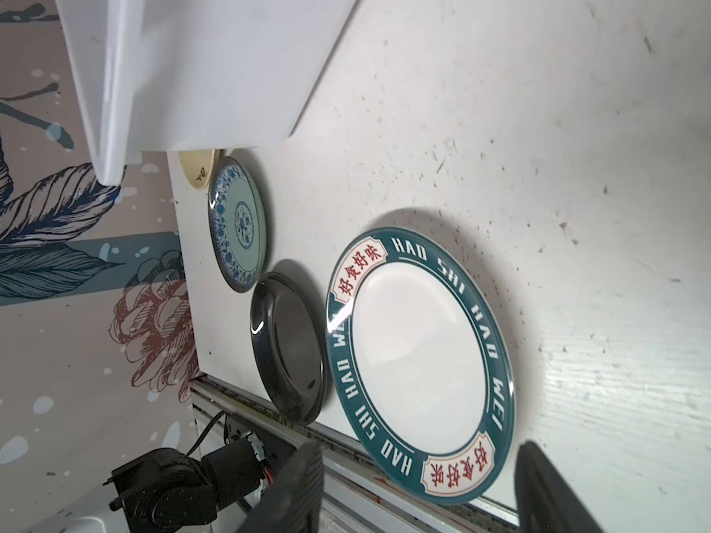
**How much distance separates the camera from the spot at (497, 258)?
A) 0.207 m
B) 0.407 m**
A

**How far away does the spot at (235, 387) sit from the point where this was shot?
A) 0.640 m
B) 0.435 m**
A

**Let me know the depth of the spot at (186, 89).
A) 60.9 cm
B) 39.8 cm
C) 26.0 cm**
C

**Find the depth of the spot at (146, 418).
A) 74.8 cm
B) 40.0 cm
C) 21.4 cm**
A

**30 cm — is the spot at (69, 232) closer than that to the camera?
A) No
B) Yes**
A

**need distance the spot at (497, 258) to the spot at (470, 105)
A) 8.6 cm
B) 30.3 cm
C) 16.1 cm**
A

